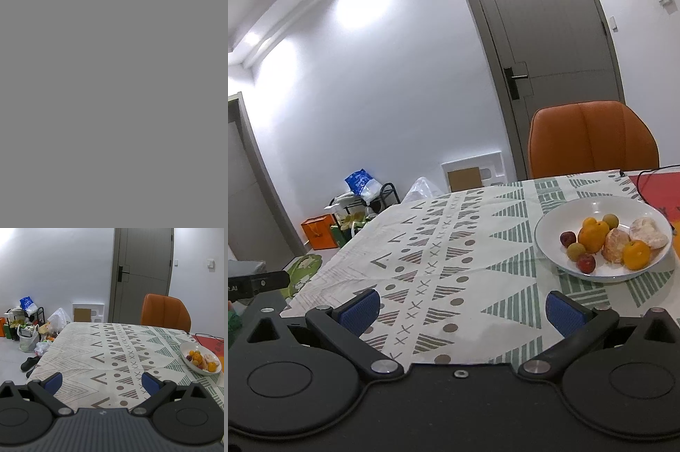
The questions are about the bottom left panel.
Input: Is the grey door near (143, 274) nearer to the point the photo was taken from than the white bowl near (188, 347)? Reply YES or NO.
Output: NO
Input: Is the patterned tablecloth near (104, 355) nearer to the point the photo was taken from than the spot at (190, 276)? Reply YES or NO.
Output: YES
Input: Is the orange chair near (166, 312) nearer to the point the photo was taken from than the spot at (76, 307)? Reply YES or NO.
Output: YES
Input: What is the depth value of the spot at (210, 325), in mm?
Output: 970 mm
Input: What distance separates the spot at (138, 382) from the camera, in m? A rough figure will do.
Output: 0.33 m
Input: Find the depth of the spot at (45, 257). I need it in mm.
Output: 1349 mm
